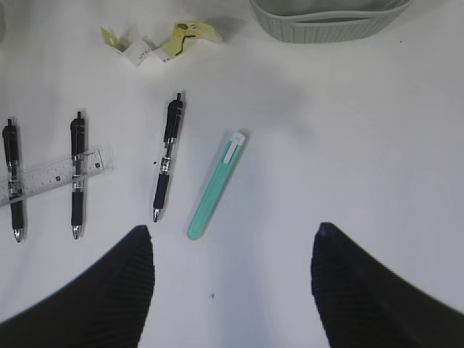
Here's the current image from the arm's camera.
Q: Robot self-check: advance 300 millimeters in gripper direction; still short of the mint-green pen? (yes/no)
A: No.
